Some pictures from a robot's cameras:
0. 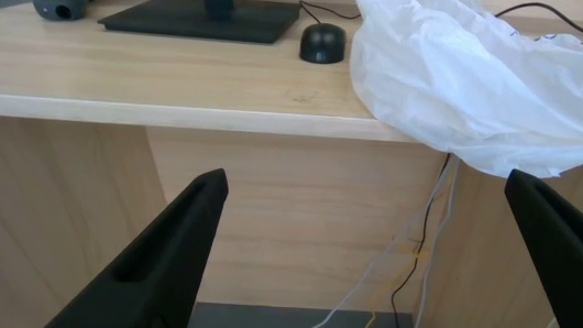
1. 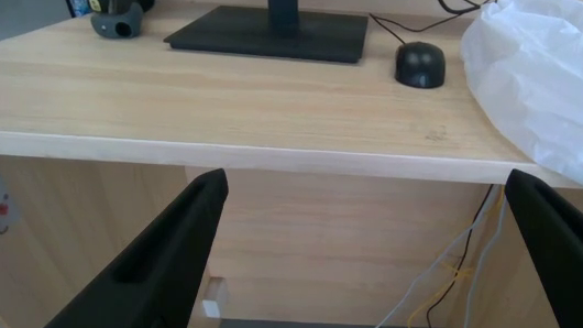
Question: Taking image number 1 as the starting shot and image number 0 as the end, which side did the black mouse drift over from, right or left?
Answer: right

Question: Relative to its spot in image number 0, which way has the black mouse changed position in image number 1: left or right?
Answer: right

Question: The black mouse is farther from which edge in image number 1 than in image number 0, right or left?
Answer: left

